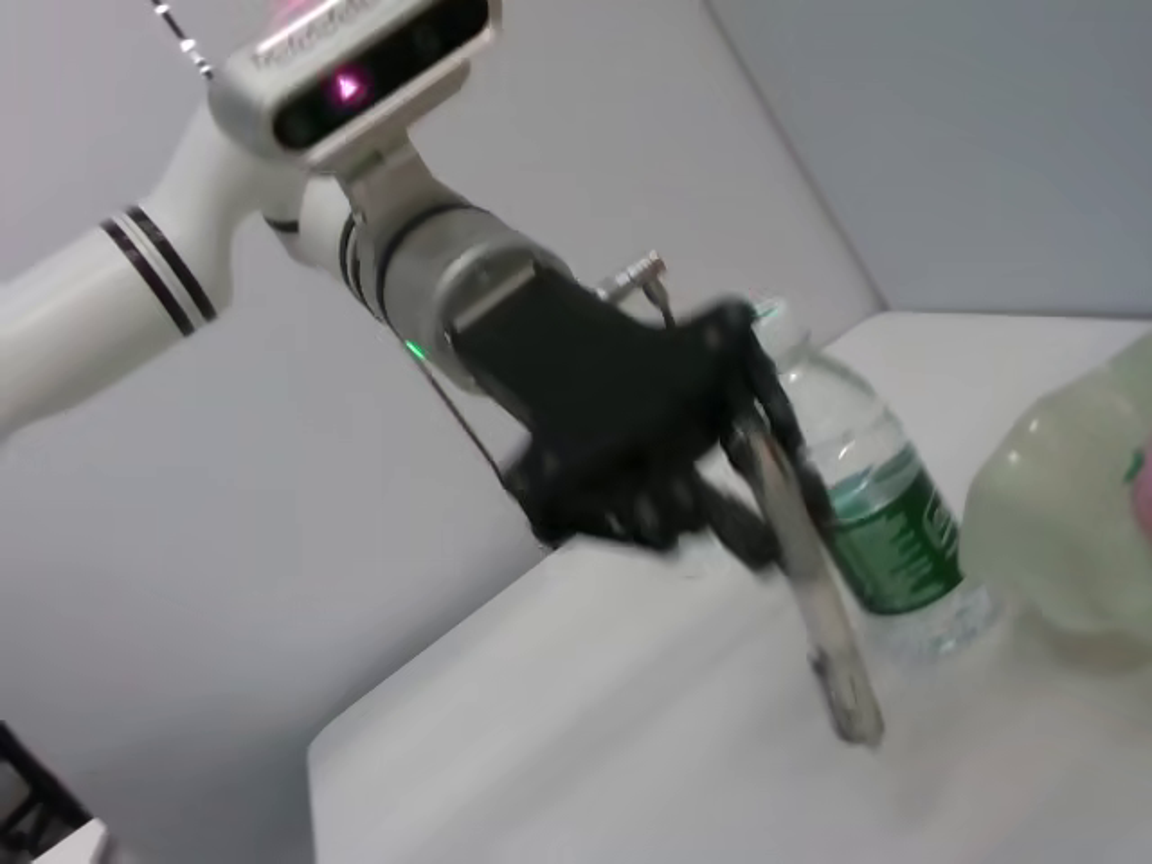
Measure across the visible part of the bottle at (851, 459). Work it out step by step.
Real size ≈ 18.0 cm
Opposite edges: (773, 299), (946, 652)
Size in pixels = √((946 - 773)² + (652 - 299)²) = 393 px
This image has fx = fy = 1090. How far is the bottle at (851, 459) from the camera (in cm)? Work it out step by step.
Distance = focal length · real size / size in pixels = 1090 · 18.0 / 393 = 49.9 cm
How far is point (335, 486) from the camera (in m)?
0.87
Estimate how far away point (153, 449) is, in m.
0.83
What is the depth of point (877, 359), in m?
0.85
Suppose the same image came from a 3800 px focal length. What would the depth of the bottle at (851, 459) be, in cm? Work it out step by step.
Distance = focal length · real size / size in pixels = 3800 · 18.0 / 393 = 174.0 cm
